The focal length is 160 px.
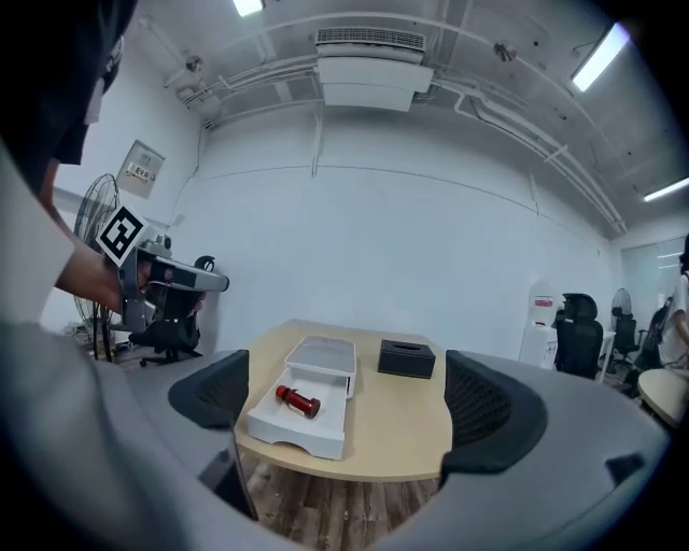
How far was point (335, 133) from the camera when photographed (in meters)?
1.366

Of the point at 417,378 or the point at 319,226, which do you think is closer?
the point at 417,378

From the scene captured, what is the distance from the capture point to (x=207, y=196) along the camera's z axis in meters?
1.448

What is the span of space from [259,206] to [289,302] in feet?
3.063

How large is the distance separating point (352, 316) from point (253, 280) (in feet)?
2.956

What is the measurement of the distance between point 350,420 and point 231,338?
1494 mm

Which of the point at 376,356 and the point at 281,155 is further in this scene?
the point at 281,155

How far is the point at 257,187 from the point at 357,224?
1.055 metres

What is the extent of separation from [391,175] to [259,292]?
1.523m

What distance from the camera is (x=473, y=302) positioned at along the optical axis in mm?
1130

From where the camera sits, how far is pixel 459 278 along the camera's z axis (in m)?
1.158

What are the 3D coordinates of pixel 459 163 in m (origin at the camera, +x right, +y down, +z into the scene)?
(1.146, -1.083, 1.229)

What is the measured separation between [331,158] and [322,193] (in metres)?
0.387

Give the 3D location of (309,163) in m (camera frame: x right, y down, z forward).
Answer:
(-0.318, -1.033, 1.353)

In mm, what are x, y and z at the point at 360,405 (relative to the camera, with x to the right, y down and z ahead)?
(45, 353, 361)

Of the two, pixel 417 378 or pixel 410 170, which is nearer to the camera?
pixel 417 378

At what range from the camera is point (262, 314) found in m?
1.290

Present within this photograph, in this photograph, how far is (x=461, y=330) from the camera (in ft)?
3.678

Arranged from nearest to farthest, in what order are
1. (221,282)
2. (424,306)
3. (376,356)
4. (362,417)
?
1. (221,282)
2. (362,417)
3. (376,356)
4. (424,306)

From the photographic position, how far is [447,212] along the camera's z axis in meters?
1.207

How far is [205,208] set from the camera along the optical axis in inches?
56.61

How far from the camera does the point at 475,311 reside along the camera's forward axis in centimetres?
112.2

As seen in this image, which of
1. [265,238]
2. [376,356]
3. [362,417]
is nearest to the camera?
[362,417]
